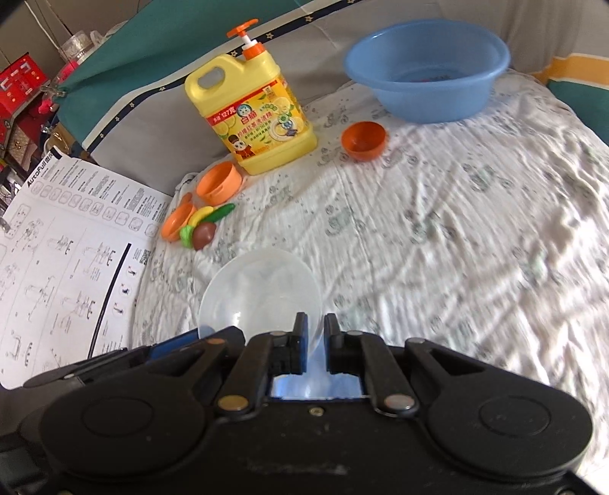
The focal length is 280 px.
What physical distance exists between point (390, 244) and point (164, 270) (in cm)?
41.5

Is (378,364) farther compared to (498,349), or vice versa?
(498,349)

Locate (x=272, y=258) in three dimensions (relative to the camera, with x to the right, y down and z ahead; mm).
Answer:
(-26, 4, 174)

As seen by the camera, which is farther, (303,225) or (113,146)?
(113,146)

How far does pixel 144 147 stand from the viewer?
2.022 ft

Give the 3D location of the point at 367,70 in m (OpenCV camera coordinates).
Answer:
(0.092, -0.321, 0.422)

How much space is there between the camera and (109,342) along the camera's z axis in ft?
1.44

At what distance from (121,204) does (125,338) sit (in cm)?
36.8

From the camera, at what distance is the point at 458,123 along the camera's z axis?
0.35 m

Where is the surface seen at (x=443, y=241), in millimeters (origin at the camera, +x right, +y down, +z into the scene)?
(136, -11, 278)

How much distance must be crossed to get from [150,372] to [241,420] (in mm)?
35

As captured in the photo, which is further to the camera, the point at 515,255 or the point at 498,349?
the point at 515,255

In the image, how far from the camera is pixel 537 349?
174 millimetres

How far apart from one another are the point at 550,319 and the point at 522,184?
0.537 feet

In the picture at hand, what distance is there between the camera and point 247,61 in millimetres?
350

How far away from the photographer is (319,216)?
1.242ft

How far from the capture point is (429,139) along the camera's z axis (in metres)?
0.36

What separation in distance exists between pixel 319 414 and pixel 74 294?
2.137 ft

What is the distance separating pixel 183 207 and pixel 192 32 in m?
0.39

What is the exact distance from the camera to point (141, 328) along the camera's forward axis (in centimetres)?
43.4

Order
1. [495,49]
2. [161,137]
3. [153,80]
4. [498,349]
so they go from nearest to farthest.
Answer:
[498,349], [495,49], [153,80], [161,137]

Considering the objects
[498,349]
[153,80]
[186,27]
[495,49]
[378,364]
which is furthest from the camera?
[153,80]

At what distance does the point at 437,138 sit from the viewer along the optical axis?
0.36 meters
